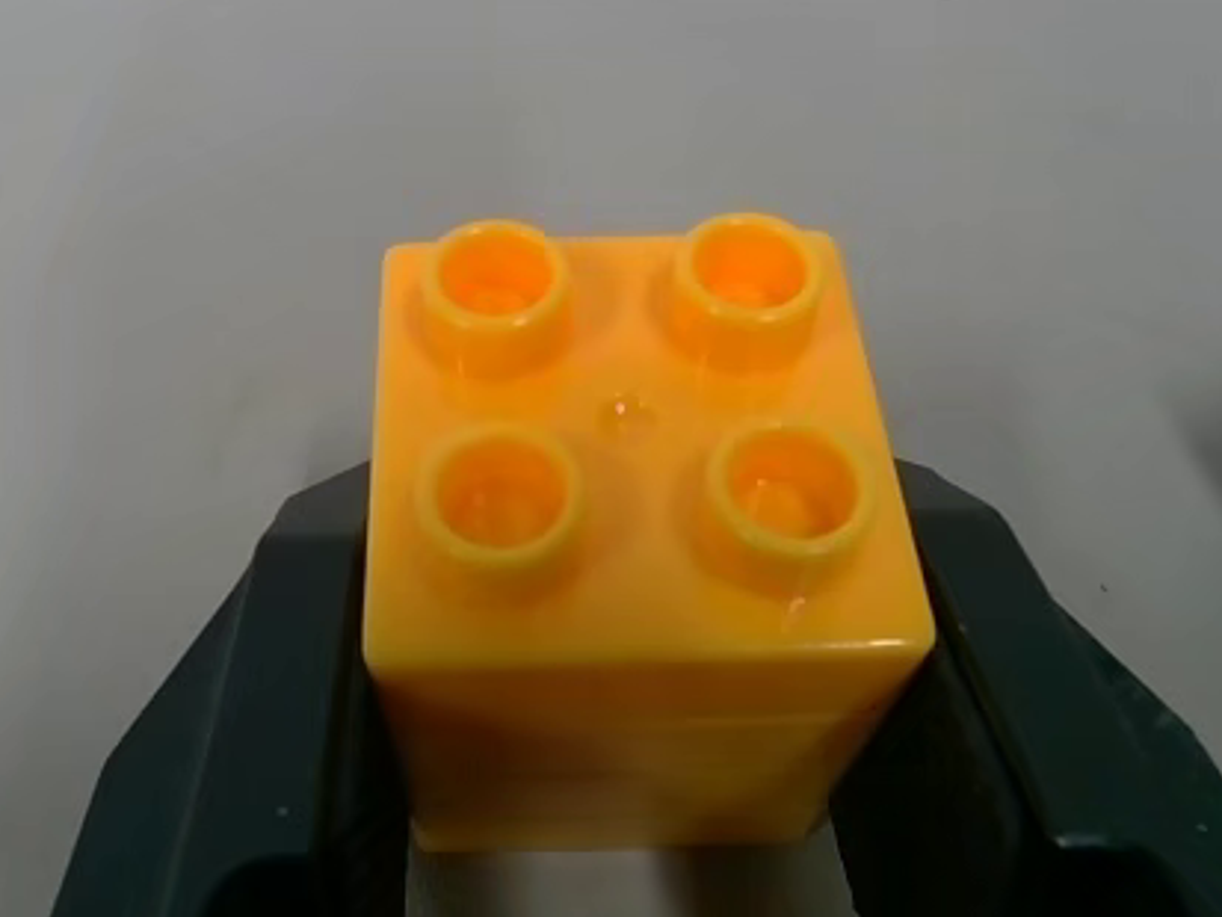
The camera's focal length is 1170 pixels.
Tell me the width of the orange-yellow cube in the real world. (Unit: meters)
Approximately 0.032m
